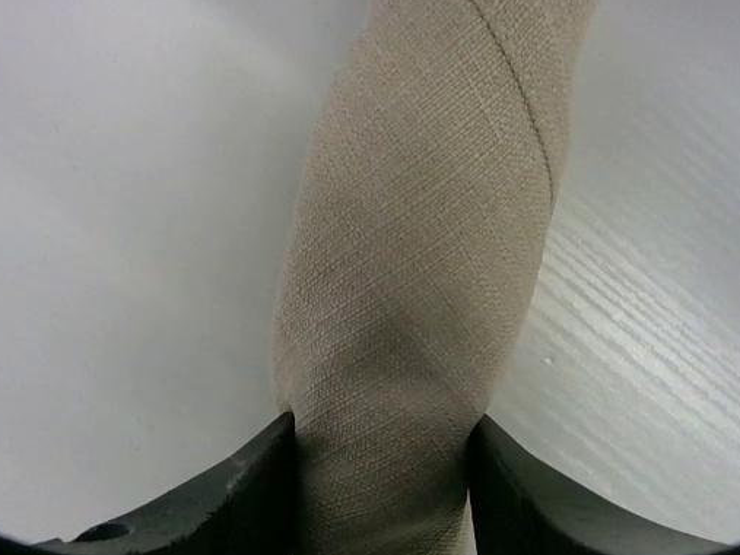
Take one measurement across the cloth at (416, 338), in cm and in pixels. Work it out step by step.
Physical span ≈ 5.4 cm
Opposite edges: (277, 306), (506, 359)
Span in pixels = √((506 − 277)² + (359 − 306)²) = 235 px
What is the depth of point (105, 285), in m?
0.156
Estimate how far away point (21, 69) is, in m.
0.150
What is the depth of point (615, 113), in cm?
13.6
